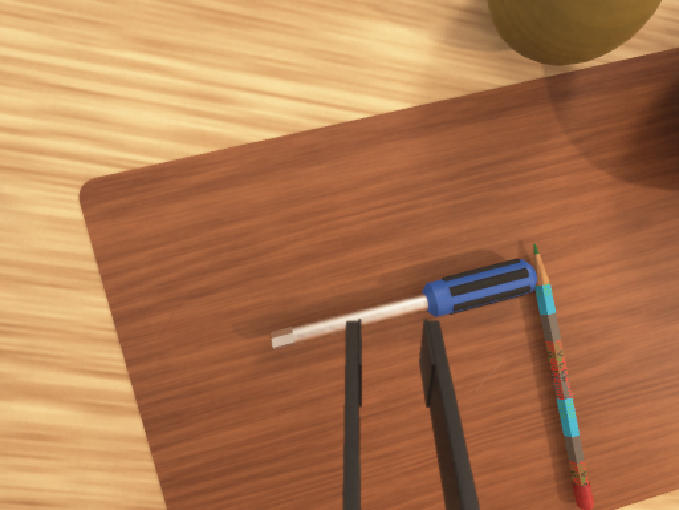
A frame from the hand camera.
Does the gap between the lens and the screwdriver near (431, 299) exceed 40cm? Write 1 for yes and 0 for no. 0
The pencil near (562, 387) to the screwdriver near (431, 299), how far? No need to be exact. Approx. 8cm.
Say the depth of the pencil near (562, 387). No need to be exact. Approx. 22cm.
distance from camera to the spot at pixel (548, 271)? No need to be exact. Approx. 23cm.
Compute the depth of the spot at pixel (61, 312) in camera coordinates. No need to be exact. Approx. 20cm.
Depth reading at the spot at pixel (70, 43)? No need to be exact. Approx. 20cm.
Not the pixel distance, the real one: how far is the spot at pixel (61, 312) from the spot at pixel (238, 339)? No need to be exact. Approx. 8cm.
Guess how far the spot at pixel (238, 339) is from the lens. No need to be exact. Approx. 21cm.
